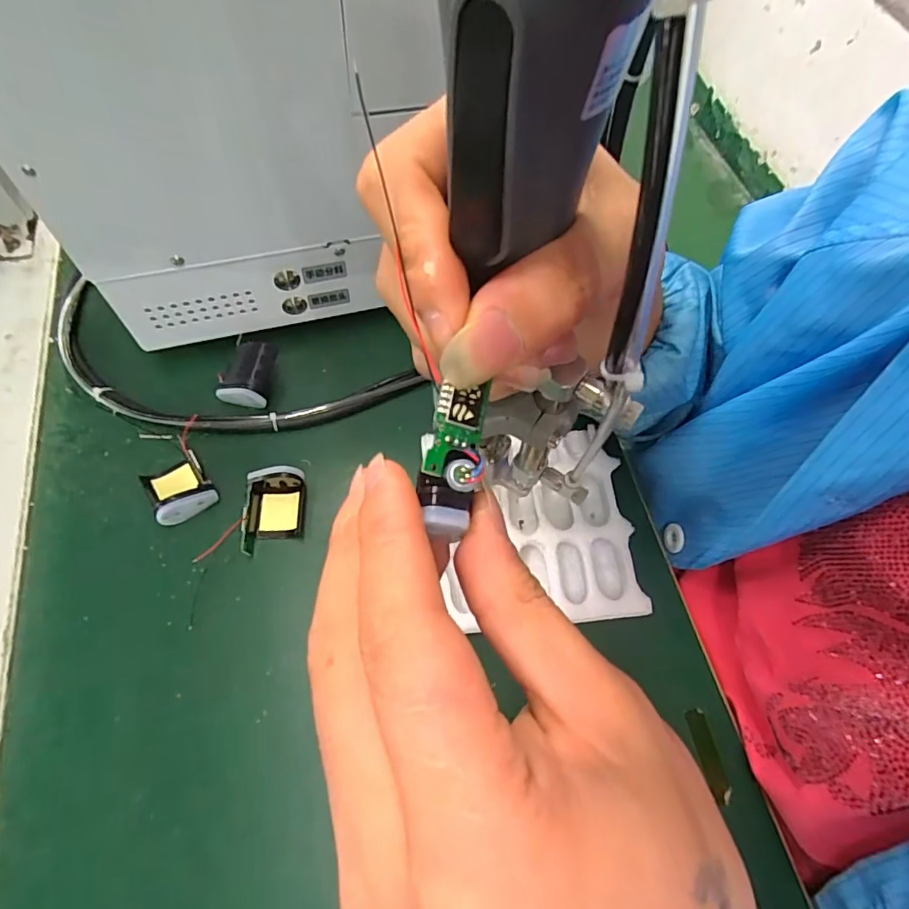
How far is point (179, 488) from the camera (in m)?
0.322
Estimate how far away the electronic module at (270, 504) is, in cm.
33.1
